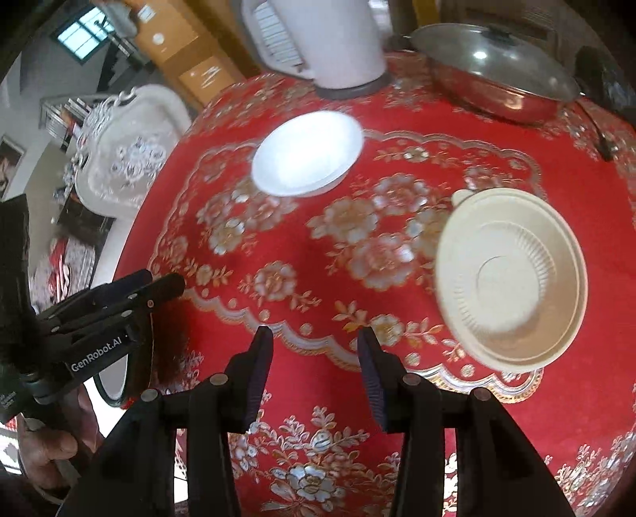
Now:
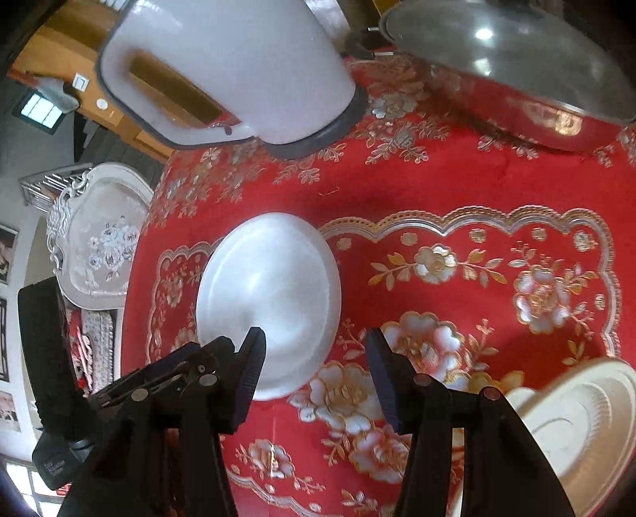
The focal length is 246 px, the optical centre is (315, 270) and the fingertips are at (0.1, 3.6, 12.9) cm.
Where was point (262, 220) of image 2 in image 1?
[319, 113]
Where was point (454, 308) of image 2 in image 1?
[425, 175]
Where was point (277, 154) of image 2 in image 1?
[324, 96]
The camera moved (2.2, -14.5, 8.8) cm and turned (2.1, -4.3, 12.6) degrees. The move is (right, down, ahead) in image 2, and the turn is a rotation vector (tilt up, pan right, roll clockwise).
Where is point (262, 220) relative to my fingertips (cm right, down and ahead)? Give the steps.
In image 1: (319, 113)
Lens distortion: too large to triangulate
Depth ≈ 17.6 cm
Right of the camera ≈ -3.9 cm
Down from the camera ≈ -3.7 cm
Offset = (right, down, depth) - fingertips = (-3.9, -3.7, 17.6) - (0.1, 3.6, 12.9) = (-4.0, -7.3, 4.7) cm
Is that point where the fingertips would close? no
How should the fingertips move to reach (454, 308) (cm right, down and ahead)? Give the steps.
In image 1: (425, 175)
Lens distortion: too large to triangulate
Depth ≈ 14.0 cm
Right of the camera ≈ 9.0 cm
Down from the camera ≈ 2.5 cm
Offset = (right, down, depth) - fingertips = (9.0, 2.5, 14.0) - (0.1, 3.6, 12.9) = (8.9, -1.1, 1.1) cm
Is that point where the fingertips would close? no
